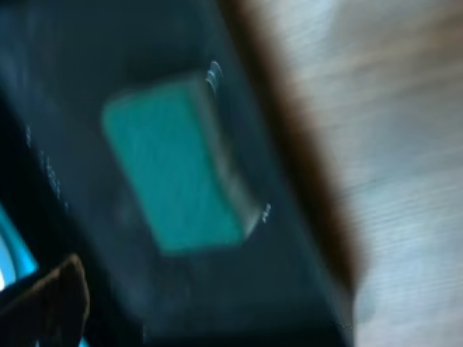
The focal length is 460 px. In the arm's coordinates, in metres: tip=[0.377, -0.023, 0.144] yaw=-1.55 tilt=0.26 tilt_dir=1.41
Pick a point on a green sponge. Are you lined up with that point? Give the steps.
Green sponge: at (160, 118)
Where the gripper would land: (359, 76)
Gap right in the picture ≈ -0.097 m
Gap up in the picture ≈ -0.021 m
Picture right, in the arm's axes = (cos(yaw), sin(yaw)) = (cos(-1.55), sin(-1.55)) = (0.021, -1.000)
Picture up, in the arm's axes = (-sin(yaw), cos(yaw)) = (1.000, 0.021)
Move = gap right × picture right + gap up × picture up = -0.097 × (0.021, -1.000) + (-0.021) × (1.000, 0.021) = (-0.023, 0.097) m
Target = tip + move = (0.377, -0.023) + (-0.023, 0.097) = (0.354, 0.074) m
Length of the move = √((-0.023)² + 0.097²) = 0.100 m
Lined up (within 0.02 m)? 0.100 ≥ 0.02, so no
